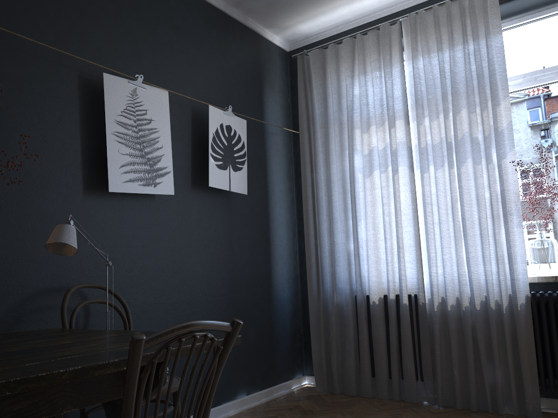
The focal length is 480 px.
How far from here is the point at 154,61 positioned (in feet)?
10.1

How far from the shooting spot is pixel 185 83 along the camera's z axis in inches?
129

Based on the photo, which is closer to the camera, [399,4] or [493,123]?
[493,123]

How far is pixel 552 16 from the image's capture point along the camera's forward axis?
337cm

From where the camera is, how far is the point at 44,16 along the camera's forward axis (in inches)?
97.9

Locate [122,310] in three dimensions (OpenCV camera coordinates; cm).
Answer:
(-87, 52, 268)

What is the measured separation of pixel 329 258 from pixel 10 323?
7.47ft

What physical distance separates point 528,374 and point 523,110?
5.91 feet

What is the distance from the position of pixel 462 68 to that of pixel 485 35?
242mm

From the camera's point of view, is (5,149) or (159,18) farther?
(159,18)

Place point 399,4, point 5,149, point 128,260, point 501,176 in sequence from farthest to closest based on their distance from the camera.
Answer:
point 399,4
point 501,176
point 128,260
point 5,149

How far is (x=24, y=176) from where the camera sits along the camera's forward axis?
7.58 feet

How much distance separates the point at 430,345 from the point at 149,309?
1.89 meters

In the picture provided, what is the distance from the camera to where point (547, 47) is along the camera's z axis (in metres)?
3.37

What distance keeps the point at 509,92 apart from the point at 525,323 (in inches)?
64.9

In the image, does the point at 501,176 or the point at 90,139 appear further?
the point at 501,176

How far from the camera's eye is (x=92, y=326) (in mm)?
2519

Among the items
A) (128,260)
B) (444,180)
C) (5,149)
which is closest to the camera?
(5,149)

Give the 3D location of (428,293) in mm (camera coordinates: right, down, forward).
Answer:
(1027, 531, 3330)

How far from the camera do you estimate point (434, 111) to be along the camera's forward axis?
337 centimetres

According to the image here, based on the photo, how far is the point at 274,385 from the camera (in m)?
3.72

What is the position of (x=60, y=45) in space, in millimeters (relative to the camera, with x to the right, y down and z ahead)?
(-1151, -899, 2542)

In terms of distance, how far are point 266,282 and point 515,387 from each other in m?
1.83
